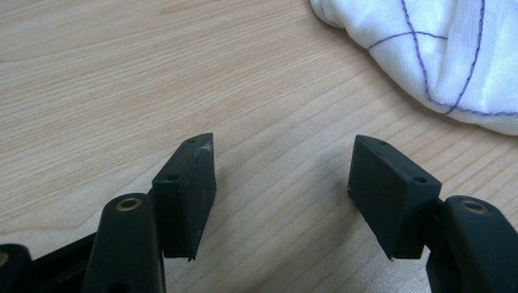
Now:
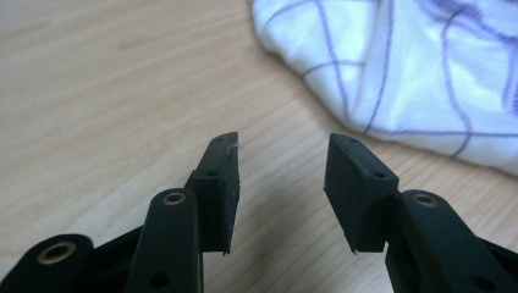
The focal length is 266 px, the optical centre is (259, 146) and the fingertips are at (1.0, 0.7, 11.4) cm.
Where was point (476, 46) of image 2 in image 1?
out of view
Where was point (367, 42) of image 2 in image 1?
[447, 12]
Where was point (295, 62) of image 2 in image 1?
[361, 32]
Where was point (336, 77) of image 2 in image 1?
[414, 48]
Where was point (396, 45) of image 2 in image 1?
[491, 11]
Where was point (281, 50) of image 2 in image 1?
[345, 18]
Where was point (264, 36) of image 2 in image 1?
[323, 3]
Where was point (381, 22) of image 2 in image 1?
out of view
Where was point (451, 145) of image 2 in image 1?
out of view
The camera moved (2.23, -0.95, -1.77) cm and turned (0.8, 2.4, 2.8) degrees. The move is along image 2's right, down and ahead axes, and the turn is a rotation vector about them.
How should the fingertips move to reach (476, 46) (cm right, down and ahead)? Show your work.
In image 1: out of view, so can't triangulate
Depth by eye ~ 15.3 cm
Right of the camera = (x - centre x) * depth / focal length = (476 - 259) * 15.3 / 266 = 12.5 cm
Down from the camera = (y - centre y) * depth / focal length = (46 - 146) * 15.3 / 266 = -5.8 cm
Offset = (right, down, depth) - fingertips = (12.5, -5.8, 15.3) - (1.0, 0.7, 11.4) = (11.5, -6.5, 3.9) cm
If I closed now, would that point be between the fingertips? no
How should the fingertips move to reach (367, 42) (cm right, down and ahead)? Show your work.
In image 1: (447, 12)
Lens distortion: small
With the camera's turn undone = (447, 12) rotated by (-0.8, -2.4, -2.8) degrees = (423, 12)
Parallax in x = 423 - 367 = 56 px
Pixels from centre = 423 - 259 = 164 px
Depth = (focal length * move right - pixels from centre * move ahead) / parallax = (266 * 2.23 - 164 * (-1.77)) / 56 = (593.18 - (-290.28)) / 56 = 883.46 / 56 = 15.8 cm
Right of the camera = (x - centre x) * depth / focal length = (367 - 259) * 15.8 / 266 = 6.4 cm
Down from the camera = (y - centre y) * depth / focal length = (42 - 146) * 15.8 / 266 = -6.2 cm
Offset = (right, down, depth) - fingertips = (6.4, -6.2, 15.8) - (1.0, 0.7, 11.4) = (5.4, -6.9, 4.4) cm
If I closed now, would that point be between the fingertips? no
